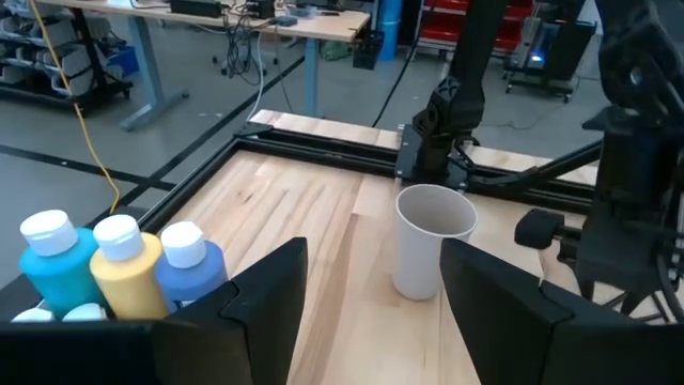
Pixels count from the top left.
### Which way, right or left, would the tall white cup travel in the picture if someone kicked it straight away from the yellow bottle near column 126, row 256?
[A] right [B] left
A

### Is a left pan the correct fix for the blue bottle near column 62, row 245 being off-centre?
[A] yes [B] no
A

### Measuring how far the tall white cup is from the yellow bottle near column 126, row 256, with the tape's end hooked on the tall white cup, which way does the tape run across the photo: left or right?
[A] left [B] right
A

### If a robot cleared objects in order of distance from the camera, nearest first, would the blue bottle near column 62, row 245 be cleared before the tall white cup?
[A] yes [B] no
A

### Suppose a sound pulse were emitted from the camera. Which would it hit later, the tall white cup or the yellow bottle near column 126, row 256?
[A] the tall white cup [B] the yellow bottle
A

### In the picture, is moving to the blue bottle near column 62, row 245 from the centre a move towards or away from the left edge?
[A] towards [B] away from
A

